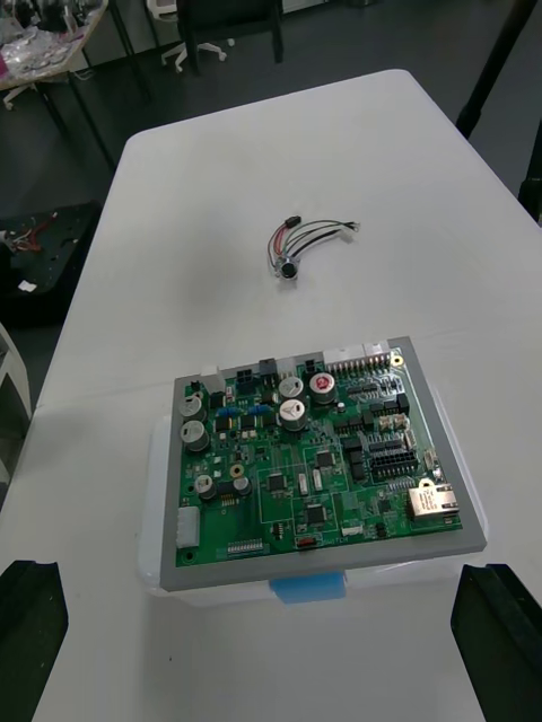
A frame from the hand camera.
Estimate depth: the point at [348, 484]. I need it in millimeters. 280
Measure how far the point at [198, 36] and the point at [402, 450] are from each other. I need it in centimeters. 55.1
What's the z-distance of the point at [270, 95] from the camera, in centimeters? 309.9
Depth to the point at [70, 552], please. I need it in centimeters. 44.0
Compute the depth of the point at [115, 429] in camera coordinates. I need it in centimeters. 53.0
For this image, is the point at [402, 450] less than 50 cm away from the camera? Yes
